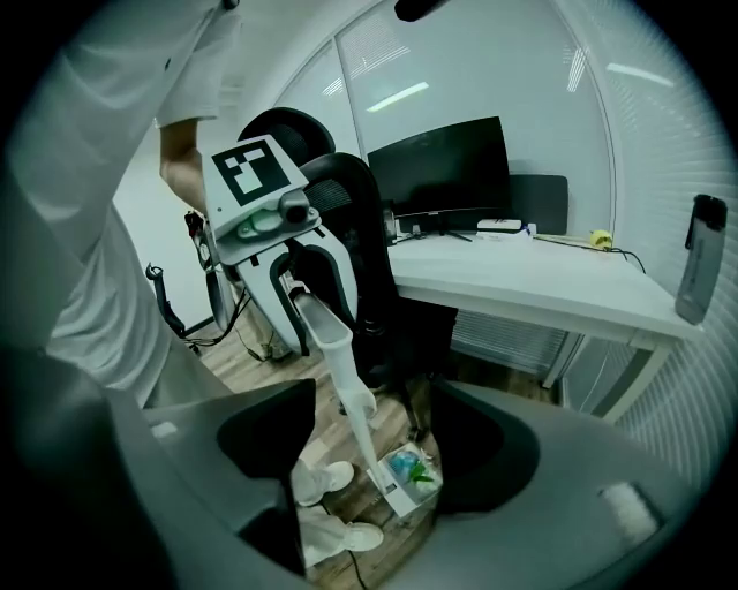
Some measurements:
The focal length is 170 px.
Q: distance from the spot at pixel column 476, row 378 to the black office chair seen at column 366, row 241, in cm? A rough figure will do.
A: 100cm.
Q: Given the spot at pixel column 476, row 378 and the black office chair seen at column 366, row 241, return the one farther from the camera.
A: The spot at pixel column 476, row 378.
Q: Looking at this photo, what's the depth of the spot at pixel column 280, row 163, in cm? A rough figure will do.
A: 13cm.
Q: how far between the spot at pixel column 331, row 158 and the spot at pixel column 280, row 163
(in cm) A rough figure will do.
A: 14cm.
Q: Find the distance between the spot at pixel column 261, row 372 and the camera. (in cm) A rough figure will do.
A: 119cm.
Q: how far apart the spot at pixel column 322, row 332 and the spot at pixel column 414, row 187
(in cm) A rough figure will do.
A: 78cm.
Q: At what distance from the camera does the spot at pixel column 374, row 436 appear, in cm? A rough figure will do.
A: 69cm.
